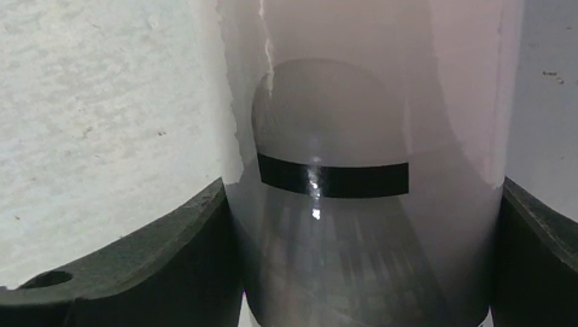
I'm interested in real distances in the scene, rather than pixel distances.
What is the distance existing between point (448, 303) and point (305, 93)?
2.22 inches

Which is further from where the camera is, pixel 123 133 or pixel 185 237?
pixel 123 133

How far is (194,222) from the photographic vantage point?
0.349 ft

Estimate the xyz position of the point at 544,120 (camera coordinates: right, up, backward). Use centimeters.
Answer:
(8.4, 1.4, -15.9)

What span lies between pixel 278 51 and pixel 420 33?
0.071ft

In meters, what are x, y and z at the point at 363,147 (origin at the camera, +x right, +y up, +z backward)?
(0.012, 0.003, -0.083)

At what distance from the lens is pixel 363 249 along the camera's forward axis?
9.5 centimetres

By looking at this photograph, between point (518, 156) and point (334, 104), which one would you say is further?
point (518, 156)

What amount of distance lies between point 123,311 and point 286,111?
36mm

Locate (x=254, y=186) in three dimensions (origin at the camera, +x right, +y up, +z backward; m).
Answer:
(-0.006, -0.004, -0.096)

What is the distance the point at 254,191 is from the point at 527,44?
10.1cm

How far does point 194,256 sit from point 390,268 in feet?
0.117

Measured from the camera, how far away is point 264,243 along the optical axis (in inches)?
4.05

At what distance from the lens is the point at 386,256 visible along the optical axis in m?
0.096

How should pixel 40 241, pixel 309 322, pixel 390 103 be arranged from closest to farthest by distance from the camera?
1. pixel 390 103
2. pixel 309 322
3. pixel 40 241

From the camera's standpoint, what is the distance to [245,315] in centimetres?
20.3

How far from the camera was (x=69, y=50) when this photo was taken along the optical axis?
0.504 feet

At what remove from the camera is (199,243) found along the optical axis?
101 mm

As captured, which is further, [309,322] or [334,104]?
[309,322]

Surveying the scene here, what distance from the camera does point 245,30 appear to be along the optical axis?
0.262 feet

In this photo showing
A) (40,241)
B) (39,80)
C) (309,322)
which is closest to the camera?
(309,322)

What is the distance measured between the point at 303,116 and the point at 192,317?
0.043 metres

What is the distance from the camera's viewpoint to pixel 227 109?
0.094 m
